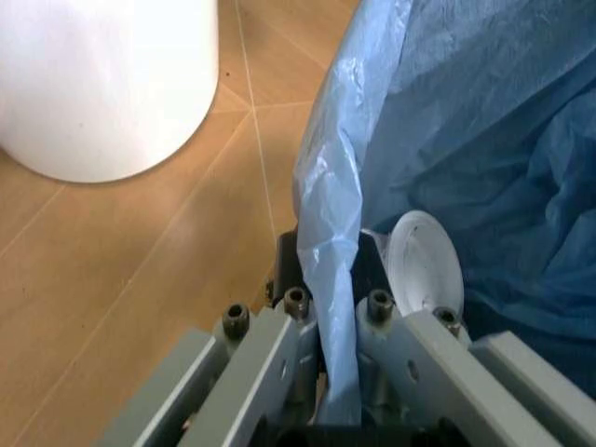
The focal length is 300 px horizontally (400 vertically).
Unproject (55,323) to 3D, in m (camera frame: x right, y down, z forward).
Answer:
(-0.298, 0.092, 0.372)

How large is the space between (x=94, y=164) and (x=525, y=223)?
18.51 inches

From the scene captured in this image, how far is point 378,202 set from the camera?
0.242 m

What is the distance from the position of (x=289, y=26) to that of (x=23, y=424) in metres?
0.599

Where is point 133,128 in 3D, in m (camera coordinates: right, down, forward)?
(-0.204, -0.090, 0.378)

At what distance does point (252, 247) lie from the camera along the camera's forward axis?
17.51 inches

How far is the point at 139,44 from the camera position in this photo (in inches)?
12.13

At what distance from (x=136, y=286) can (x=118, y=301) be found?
0.97 inches

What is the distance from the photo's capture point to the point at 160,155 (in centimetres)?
43.8

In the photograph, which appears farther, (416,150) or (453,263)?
(453,263)

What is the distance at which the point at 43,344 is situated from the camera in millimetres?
363

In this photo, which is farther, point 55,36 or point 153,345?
point 153,345

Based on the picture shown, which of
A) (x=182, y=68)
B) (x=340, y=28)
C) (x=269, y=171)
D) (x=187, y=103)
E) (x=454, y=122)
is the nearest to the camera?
(x=454, y=122)

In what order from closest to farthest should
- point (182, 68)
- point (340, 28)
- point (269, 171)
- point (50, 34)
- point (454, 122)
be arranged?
point (454, 122)
point (50, 34)
point (182, 68)
point (269, 171)
point (340, 28)

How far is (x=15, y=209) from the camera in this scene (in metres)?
0.402

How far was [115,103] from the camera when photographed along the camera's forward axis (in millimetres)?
340

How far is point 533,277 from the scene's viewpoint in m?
0.202

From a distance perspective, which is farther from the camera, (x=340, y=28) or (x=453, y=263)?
(x=340, y=28)

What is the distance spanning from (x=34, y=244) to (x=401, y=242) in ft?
1.490

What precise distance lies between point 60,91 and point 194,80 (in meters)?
0.151

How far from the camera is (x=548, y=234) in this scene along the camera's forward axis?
7.53 inches

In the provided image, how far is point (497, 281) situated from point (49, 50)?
406mm

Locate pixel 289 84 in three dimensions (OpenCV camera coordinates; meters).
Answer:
(-0.012, -0.190, 0.547)
